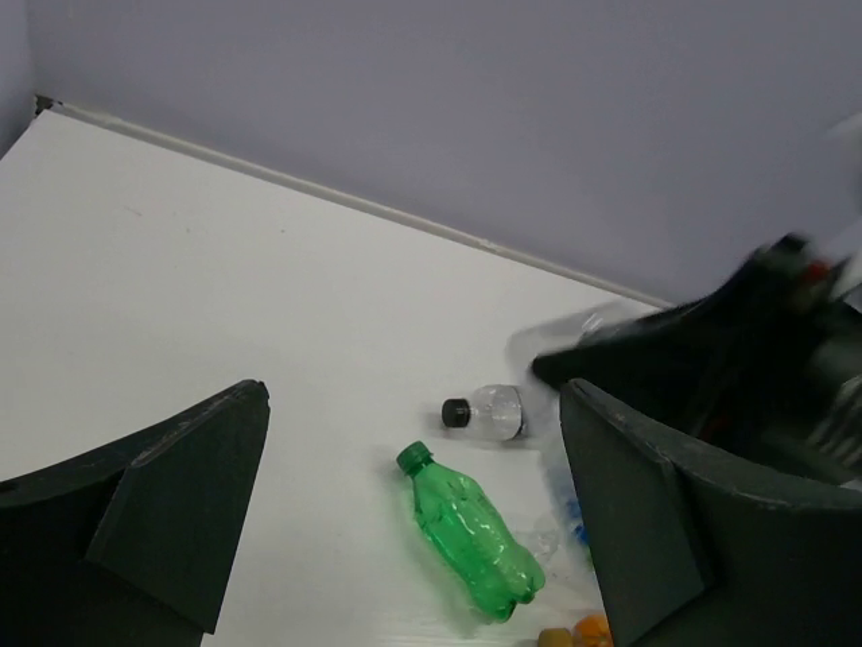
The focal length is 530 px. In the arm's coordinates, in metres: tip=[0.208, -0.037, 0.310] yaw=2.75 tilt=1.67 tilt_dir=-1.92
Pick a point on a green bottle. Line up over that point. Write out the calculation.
Green bottle: pixel (472, 546)
Spot straight below the gripper: below the picture
Error right in the picture ≈ 0.161 m
Error up in the picture ≈ 0.086 m
Picture right, in the arm's axes = (cos(yaw), sin(yaw)) = (cos(2.75), sin(2.75)) = (-0.924, 0.382)
Picture up, in the arm's axes = (-sin(yaw), cos(yaw)) = (-0.382, -0.924)
Move = error right · picture right + error up · picture up = 0.161 · (-0.924, 0.382) + 0.086 · (-0.382, -0.924) = (-0.182, -0.018) m
Goal = tip + move = (0.208, -0.037) + (-0.182, -0.018) = (0.026, -0.055) m
Length of the move = √((-0.182)² + (-0.018)²) = 0.183 m
Already lined up (within 0.02 m)? 0.183 ≥ 0.02, so no
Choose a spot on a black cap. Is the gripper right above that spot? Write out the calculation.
Black cap: pixel (455, 413)
Spot straight below the gripper: below the picture
Error right in the picture ≈ 0.154 m
Error up in the picture ≈ 0.220 m
Picture right, in the arm's axes = (cos(yaw), sin(yaw)) = (cos(2.75), sin(2.75)) = (-0.924, 0.382)
Picture up, in the arm's axes = (-sin(yaw), cos(yaw)) = (-0.382, -0.924)
Move = error right · picture right + error up · picture up = 0.154 · (-0.924, 0.382) + 0.220 · (-0.382, -0.924) = (-0.226, -0.144) m
Goal = tip + move = (0.208, -0.037) + (-0.226, -0.144) = (-0.018, -0.181) m
Length of the move = √((-0.226)² + (-0.144)²) = 0.268 m
Lined up (within 0.02 m)? 0.268 ≥ 0.02, so no
